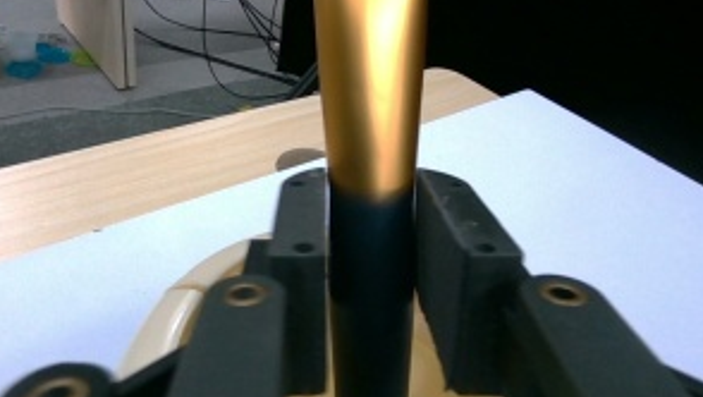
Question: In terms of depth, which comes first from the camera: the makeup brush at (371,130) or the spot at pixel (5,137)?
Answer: The makeup brush at (371,130), it seems.

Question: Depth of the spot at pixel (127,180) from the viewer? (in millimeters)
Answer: Estimated at 318 millimeters.

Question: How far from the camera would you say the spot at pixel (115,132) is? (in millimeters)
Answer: 1432 millimeters, roughly.

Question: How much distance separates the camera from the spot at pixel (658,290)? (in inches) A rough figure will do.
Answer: That's 12 inches.

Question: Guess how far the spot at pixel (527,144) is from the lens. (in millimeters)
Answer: About 412 millimeters.

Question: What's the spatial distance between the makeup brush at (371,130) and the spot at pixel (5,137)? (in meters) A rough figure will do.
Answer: 1.55 meters

